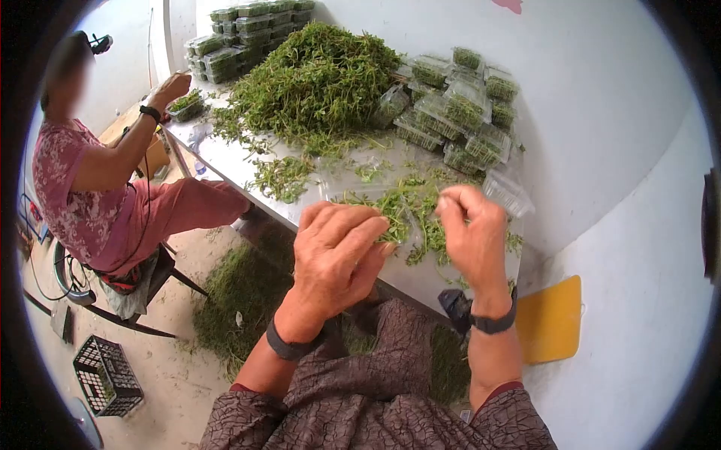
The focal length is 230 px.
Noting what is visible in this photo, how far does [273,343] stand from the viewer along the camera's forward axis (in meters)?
0.22

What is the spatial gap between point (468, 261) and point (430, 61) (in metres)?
0.56

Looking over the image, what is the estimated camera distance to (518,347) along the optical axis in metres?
0.22

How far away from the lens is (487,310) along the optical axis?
8.47 inches

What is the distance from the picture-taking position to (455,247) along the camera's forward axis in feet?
0.69

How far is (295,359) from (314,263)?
0.15 m

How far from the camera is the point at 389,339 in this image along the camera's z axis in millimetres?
481

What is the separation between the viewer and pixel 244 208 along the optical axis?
865 millimetres

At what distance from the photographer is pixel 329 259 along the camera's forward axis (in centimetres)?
18.4

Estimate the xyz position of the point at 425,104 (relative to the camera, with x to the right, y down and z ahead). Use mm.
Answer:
(129, -279, 466)

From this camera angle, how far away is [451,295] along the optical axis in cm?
27.1

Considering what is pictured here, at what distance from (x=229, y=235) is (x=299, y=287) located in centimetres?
110.4

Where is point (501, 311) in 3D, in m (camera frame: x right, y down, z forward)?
(0.147, 0.095, 0.213)

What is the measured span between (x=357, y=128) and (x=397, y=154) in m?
0.12

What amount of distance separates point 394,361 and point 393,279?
0.23m

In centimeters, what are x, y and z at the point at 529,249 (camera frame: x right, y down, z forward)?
(86.5, 12.8, 102.5)

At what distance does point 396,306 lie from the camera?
51.4 cm
